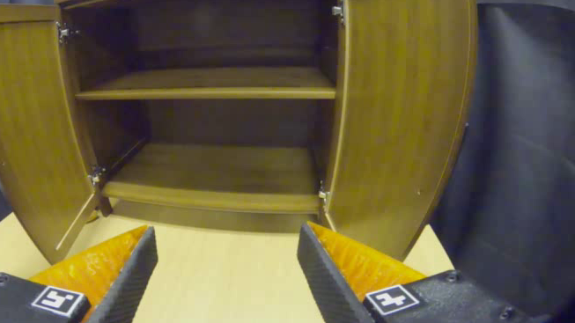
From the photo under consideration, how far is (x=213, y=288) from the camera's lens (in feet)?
1.605

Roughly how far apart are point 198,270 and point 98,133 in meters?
0.425

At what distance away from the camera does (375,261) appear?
0.377 ft

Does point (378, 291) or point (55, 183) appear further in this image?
point (55, 183)

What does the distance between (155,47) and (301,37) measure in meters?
0.403

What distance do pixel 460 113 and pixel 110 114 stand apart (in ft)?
2.337

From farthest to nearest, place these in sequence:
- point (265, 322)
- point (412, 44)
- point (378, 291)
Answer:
point (265, 322) > point (412, 44) > point (378, 291)

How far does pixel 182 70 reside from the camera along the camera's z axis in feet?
2.025

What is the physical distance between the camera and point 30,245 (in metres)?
0.457

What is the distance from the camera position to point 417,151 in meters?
0.256

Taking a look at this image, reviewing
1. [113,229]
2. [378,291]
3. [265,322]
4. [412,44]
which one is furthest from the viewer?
[113,229]

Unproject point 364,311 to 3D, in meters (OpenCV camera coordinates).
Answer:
(0.030, 0.059, 0.082)

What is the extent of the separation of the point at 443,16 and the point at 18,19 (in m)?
0.553

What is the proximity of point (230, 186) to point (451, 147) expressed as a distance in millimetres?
531

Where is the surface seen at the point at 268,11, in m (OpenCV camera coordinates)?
(-0.032, -0.428, 0.617)

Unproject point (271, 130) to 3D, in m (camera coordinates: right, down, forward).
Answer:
(-0.046, -0.102, 0.817)

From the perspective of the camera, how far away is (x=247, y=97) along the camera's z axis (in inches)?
17.77

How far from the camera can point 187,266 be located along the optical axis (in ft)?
1.747

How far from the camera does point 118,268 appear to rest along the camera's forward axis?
0.097m

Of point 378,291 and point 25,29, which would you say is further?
point 25,29

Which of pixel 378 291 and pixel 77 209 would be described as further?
pixel 77 209

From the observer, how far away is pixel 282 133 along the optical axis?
82.2 cm

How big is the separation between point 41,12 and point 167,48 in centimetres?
39.7
